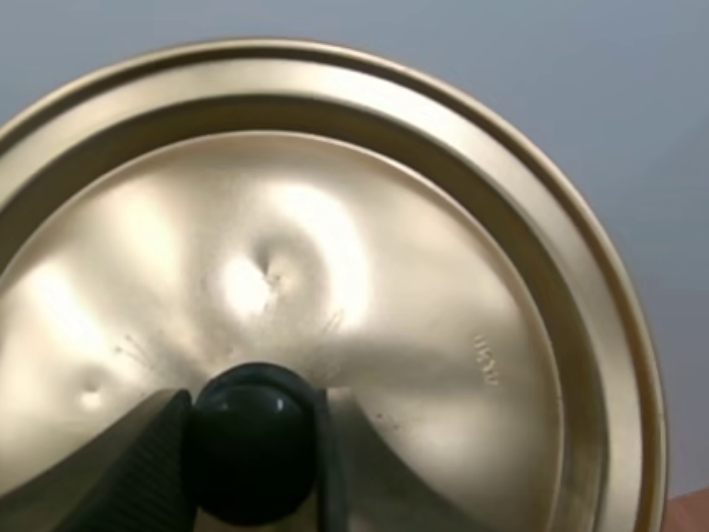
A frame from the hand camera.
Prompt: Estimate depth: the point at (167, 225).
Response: about 0.149m

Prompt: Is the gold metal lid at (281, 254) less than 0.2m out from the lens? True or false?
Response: true

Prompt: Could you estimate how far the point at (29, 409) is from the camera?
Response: about 0.141m

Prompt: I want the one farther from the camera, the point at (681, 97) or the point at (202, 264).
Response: the point at (681, 97)

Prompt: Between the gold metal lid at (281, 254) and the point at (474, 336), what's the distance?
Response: about 0.049m

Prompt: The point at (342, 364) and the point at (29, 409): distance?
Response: about 0.071m

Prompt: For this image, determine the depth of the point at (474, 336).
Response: about 0.152m

